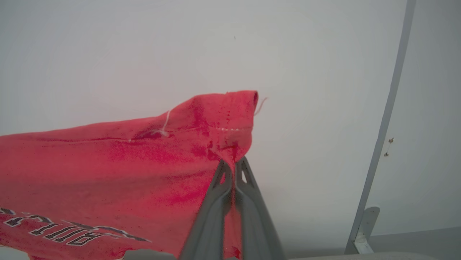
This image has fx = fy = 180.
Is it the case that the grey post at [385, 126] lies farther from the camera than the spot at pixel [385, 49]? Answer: Yes.
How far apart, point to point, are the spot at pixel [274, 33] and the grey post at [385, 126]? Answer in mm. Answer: 293 mm.
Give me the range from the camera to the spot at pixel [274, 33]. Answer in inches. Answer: 12.0 in.
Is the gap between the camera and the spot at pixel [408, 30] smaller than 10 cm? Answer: No.
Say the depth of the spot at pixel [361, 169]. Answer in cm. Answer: 40.0 cm.
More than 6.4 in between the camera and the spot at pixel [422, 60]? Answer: Yes.
